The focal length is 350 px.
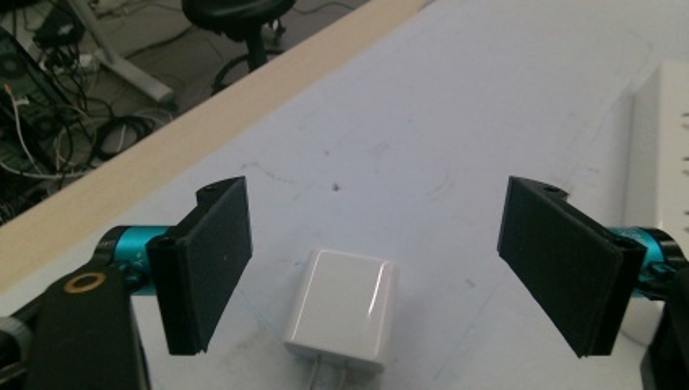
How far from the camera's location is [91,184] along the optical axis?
0.268 m

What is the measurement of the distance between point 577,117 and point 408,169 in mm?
143

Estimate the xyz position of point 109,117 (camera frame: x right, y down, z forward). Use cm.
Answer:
(-85.3, -28.1, 127.1)

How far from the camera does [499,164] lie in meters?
0.244

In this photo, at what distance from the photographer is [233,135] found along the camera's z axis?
28.1 cm

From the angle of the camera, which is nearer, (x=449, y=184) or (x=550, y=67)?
(x=449, y=184)

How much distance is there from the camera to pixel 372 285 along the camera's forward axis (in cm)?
16.8

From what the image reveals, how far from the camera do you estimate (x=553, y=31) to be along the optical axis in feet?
1.115

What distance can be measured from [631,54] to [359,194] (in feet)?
0.945

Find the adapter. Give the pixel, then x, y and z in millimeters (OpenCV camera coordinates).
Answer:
(342, 319), at (-1, 56, 159)

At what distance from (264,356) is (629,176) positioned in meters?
0.247

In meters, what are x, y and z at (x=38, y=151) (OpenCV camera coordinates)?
(-0.953, -0.134, 1.087)

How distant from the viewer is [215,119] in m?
0.298

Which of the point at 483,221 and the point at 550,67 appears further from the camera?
the point at 550,67

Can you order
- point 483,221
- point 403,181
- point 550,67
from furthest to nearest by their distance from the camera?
point 550,67 → point 403,181 → point 483,221

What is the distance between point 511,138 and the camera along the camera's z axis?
0.258 meters

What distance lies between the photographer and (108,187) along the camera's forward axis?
26.3 centimetres

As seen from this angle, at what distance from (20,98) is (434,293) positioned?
1428 millimetres
